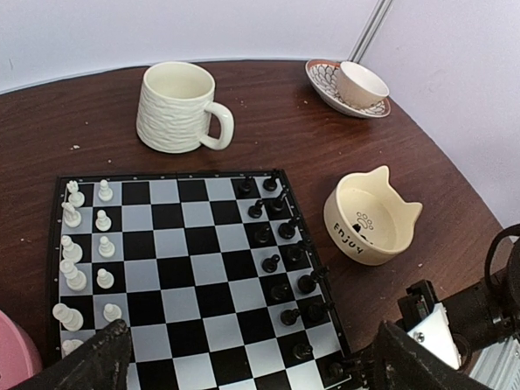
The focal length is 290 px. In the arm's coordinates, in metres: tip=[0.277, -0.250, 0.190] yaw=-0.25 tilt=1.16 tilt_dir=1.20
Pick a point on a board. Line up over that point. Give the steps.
Board: at (190, 289)
Spot straight below the gripper: (200, 374)
Gap right in the image ≈ -0.015 m
Gap up in the image ≈ 0.077 m
Image right, in the arm's axes = (cos(yaw), sin(yaw)) = (cos(-0.25), sin(-0.25)) = (0.969, -0.247)
Image up, in the arm's axes = (-sin(yaw), cos(yaw)) = (0.247, 0.969)
Move = gap right × image right + gap up × image up = -0.015 × (0.969, -0.247) + 0.077 × (0.247, 0.969) = (0.004, 0.078) m
Goal = tip + move = (0.277, -0.250) + (0.004, 0.078) = (0.281, -0.172) m
Length of the move = √(0.004² + 0.078²) = 0.078 m
Lined up before moving (within 0.02 m)? 0.078 ≥ 0.02, so no
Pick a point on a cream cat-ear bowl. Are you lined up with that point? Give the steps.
Cream cat-ear bowl: at (369, 219)
Spot straight below the gripper: (200, 374)
Gap right in the image ≈ 0.212 m
Gap up in the image ≈ 0.201 m
Image right, in the arm's axes = (cos(yaw), sin(yaw)) = (cos(-0.25), sin(-0.25)) = (0.969, -0.247)
Image up, in the arm's axes = (-sin(yaw), cos(yaw)) = (0.247, 0.969)
Move = gap right × image right + gap up × image up = 0.212 × (0.969, -0.247) + 0.201 × (0.247, 0.969) = (0.255, 0.142) m
Goal = tip + move = (0.277, -0.250) + (0.255, 0.142) = (0.532, -0.108) m
Length of the move = √(0.255² + 0.142²) = 0.292 m
Lined up (within 0.02 m)? 0.292 ≥ 0.02, so no
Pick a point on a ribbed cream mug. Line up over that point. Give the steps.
Ribbed cream mug: at (176, 105)
Spot straight below the gripper: (200, 374)
Gap right in the image ≈ -0.065 m
Gap up in the image ≈ 0.256 m
Image right, in the arm's axes = (cos(yaw), sin(yaw)) = (cos(-0.25), sin(-0.25)) = (0.969, -0.247)
Image up, in the arm's axes = (-sin(yaw), cos(yaw)) = (0.247, 0.969)
Move = gap right × image right + gap up × image up = -0.065 × (0.969, -0.247) + 0.256 × (0.247, 0.969) = (0.000, 0.264) m
Goal = tip + move = (0.277, -0.250) + (0.000, 0.264) = (0.277, 0.014) m
Length of the move = √(0.000² + 0.264²) = 0.264 m
Lined up before moving (within 0.02 m)? 0.264 ≥ 0.02, so no
